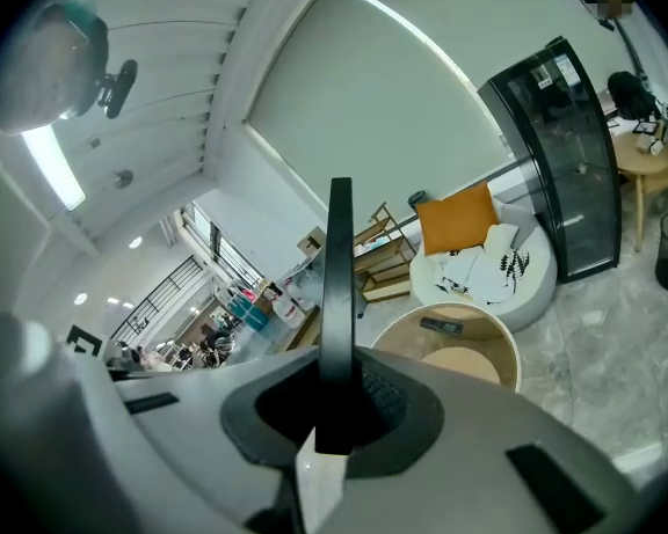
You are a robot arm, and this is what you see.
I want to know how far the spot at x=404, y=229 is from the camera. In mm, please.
1711
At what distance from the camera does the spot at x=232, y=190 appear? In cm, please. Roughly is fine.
234
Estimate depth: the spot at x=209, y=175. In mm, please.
2215
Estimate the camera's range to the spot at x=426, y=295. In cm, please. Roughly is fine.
102
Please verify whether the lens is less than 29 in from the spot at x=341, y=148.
No.
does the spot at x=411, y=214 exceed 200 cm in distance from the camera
No.
